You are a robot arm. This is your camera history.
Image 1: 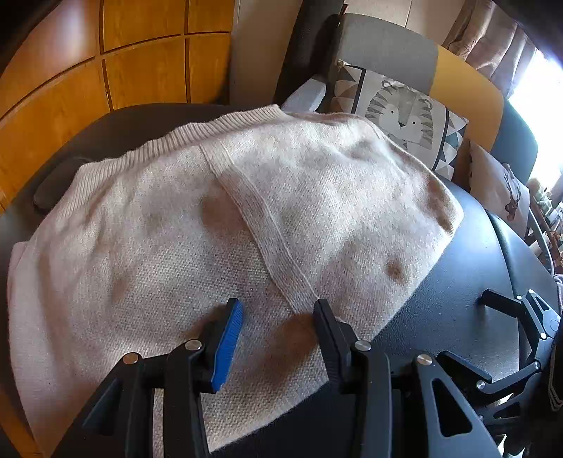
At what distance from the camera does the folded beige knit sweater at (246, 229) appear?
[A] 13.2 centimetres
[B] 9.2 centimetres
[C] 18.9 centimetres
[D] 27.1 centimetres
A
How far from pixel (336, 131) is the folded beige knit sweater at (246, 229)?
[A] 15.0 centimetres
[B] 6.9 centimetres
A
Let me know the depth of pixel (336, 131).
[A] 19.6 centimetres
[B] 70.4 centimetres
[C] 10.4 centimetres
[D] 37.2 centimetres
A
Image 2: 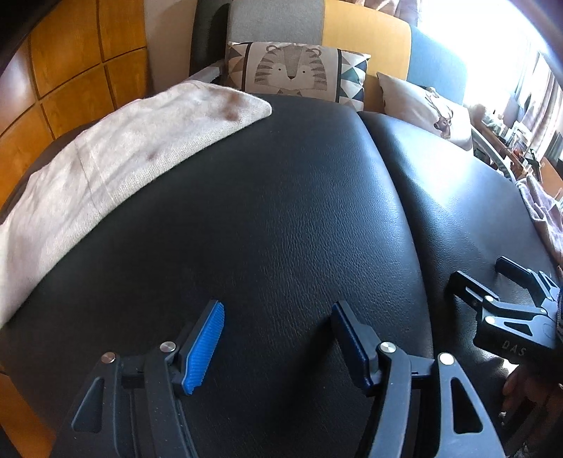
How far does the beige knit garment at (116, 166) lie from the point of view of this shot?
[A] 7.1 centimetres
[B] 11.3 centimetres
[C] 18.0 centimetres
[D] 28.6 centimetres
C
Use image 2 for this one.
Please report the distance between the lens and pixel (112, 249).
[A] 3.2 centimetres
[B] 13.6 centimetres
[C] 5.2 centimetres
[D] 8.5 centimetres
B
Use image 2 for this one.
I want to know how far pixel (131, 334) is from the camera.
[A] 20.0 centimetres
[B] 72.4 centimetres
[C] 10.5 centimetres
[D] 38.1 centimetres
C
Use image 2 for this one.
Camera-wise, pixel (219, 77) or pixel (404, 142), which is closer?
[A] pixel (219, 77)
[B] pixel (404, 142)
B
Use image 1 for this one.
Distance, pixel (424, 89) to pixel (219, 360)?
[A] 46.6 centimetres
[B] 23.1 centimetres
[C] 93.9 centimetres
C
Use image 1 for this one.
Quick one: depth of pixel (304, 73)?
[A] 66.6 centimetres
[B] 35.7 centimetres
A
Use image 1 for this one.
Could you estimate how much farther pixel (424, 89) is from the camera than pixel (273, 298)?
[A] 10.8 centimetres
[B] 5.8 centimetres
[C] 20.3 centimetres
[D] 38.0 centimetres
D
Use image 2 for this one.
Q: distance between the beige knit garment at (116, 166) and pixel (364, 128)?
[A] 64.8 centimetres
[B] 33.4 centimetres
B
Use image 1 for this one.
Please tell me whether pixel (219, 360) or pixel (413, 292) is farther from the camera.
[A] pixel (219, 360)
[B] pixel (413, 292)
B
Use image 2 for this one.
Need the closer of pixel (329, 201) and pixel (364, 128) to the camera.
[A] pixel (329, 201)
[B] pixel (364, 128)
A
